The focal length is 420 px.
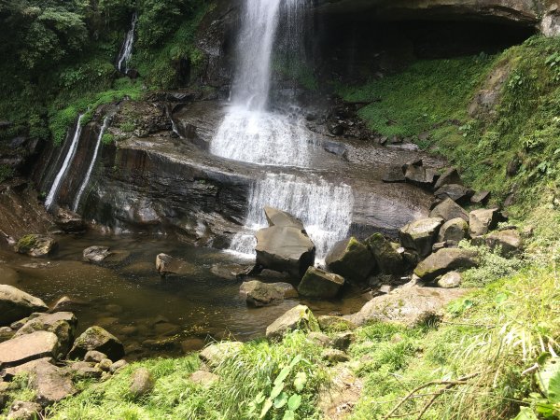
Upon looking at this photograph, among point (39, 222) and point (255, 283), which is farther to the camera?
point (39, 222)

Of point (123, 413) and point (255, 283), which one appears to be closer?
point (123, 413)

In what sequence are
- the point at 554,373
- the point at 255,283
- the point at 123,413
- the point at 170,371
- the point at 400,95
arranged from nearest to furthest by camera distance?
the point at 554,373, the point at 123,413, the point at 170,371, the point at 255,283, the point at 400,95

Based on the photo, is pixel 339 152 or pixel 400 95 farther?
pixel 400 95

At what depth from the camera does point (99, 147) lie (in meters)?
15.6

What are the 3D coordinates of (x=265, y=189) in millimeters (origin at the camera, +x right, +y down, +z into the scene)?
(-450, -625, 12953)

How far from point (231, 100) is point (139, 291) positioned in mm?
12667

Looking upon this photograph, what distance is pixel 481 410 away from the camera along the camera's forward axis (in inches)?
99.6

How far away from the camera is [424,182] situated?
12.2m

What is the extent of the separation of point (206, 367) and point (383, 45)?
19487 mm

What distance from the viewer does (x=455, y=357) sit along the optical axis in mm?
3090

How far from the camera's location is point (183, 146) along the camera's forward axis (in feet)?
50.6

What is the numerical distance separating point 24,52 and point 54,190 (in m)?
6.67

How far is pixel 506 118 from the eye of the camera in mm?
12547

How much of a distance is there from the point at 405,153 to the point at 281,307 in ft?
28.6

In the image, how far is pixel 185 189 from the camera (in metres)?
13.6

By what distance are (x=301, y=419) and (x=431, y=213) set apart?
8466 mm

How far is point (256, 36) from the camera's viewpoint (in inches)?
811

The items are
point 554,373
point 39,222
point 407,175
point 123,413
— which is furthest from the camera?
point 39,222

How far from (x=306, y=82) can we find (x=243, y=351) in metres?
18.2

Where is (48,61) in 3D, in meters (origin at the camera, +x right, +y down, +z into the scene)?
(-10.57, -6.78, 18.95)

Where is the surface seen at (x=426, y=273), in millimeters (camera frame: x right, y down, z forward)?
(3031, 1307, 8633)

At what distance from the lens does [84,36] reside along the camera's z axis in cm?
1922
